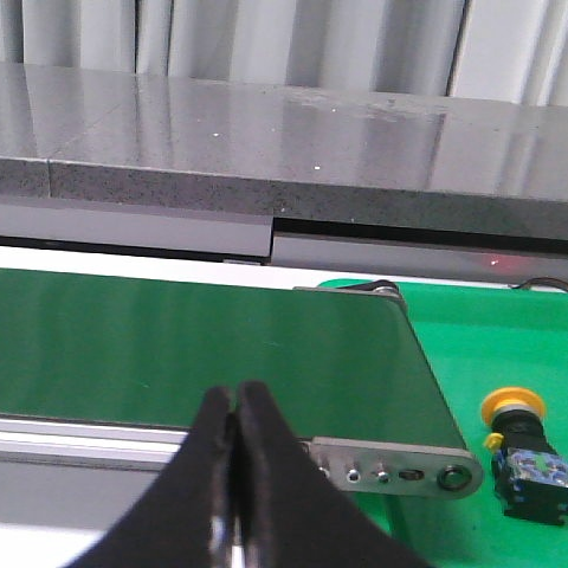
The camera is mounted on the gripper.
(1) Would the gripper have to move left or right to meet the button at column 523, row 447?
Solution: right
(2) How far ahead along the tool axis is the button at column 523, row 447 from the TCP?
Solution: 17.4 cm
